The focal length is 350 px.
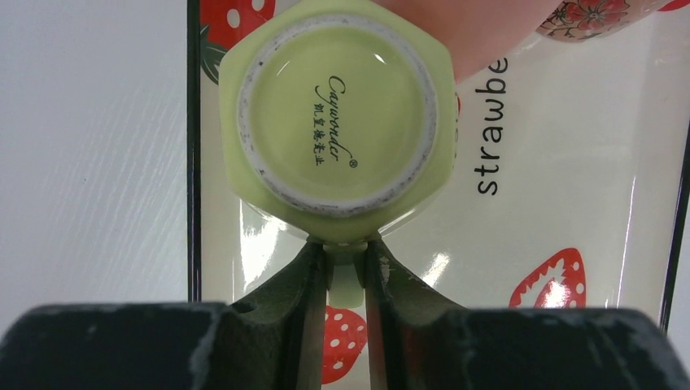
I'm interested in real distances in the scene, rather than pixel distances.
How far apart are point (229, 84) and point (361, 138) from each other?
36 mm

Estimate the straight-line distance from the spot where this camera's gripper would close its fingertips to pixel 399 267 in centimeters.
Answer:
5.0

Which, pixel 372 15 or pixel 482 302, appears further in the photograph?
pixel 482 302

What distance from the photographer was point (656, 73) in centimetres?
19.0

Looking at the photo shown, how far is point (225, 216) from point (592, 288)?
0.216 meters

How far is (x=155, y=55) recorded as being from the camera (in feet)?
0.618

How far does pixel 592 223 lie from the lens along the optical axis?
0.657ft

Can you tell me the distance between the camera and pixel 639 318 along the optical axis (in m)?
0.034

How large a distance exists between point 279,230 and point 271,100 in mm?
121

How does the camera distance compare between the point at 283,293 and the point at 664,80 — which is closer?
the point at 283,293

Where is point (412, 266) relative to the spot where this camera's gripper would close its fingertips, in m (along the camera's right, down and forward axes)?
(0.037, 0.022, 0.053)

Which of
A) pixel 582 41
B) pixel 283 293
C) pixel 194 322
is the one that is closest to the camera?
pixel 194 322

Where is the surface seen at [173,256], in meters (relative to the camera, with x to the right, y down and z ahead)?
(-0.102, 0.035, 0.202)

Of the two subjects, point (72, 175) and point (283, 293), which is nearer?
point (283, 293)

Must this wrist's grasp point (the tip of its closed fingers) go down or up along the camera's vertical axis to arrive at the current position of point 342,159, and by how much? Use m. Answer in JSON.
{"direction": "up", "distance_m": 0.028}

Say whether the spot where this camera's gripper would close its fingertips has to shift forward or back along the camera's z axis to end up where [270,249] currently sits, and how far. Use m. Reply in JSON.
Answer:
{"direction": "forward", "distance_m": 0.050}

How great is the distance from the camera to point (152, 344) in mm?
32

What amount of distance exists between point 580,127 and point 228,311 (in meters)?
0.218

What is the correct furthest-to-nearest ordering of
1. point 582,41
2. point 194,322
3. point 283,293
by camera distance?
point 582,41, point 283,293, point 194,322

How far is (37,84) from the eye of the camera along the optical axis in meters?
0.190

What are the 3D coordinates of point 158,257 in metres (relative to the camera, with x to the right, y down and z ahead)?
(-0.111, 0.036, 0.202)

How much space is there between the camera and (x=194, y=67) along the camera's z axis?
0.179m

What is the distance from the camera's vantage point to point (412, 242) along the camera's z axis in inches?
7.90

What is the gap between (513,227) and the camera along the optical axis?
0.657 ft

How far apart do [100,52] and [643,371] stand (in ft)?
0.801

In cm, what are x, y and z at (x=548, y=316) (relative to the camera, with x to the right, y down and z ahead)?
(1.9, 1.2, 3.3)

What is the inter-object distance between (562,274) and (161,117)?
0.803ft
